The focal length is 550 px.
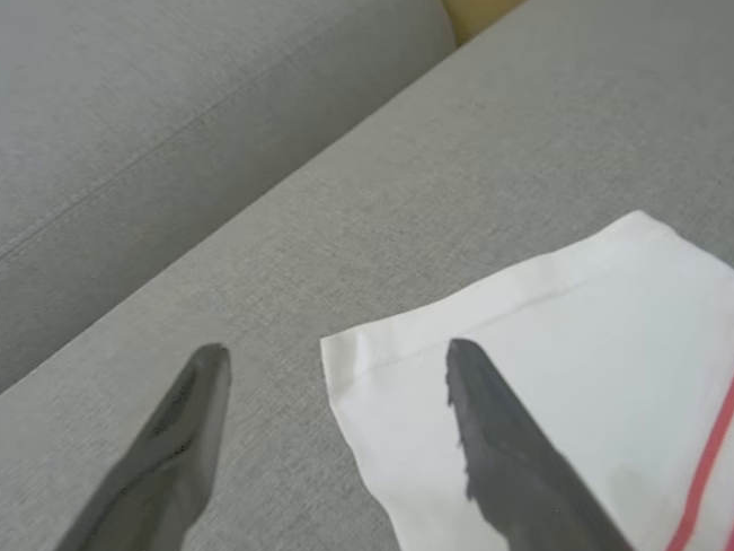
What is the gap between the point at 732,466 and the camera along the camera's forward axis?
15.4cm

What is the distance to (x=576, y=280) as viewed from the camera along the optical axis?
19.8 cm

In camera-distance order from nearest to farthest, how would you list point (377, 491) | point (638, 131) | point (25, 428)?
point (377, 491) < point (25, 428) < point (638, 131)

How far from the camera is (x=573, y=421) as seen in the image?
168 millimetres

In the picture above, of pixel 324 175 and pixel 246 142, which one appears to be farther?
pixel 246 142

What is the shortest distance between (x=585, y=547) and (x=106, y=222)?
34.1 centimetres

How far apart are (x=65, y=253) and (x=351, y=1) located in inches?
10.76

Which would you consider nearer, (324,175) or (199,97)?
(324,175)

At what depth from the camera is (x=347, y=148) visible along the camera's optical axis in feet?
0.95

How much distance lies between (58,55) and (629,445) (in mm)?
410

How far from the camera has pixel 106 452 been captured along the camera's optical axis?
0.19 m

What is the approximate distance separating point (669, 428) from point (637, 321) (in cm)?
3.6

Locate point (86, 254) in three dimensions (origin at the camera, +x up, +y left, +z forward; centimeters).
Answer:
(1.3, 17.5, 33.4)

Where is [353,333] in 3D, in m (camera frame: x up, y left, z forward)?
(-0.021, 0.005, 0.200)

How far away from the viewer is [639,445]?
16.1 centimetres

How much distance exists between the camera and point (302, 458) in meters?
0.17

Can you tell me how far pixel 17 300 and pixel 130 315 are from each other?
5.06 inches

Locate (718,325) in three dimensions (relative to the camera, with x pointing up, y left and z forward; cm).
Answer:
(-1.6, -11.2, 17.9)

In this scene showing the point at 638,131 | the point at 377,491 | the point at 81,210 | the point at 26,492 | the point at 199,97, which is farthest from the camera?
the point at 199,97

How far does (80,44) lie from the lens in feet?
1.24

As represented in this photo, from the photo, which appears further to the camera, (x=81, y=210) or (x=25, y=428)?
(x=81, y=210)

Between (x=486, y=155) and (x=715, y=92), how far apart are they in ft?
0.34

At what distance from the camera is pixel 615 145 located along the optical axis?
0.24 meters
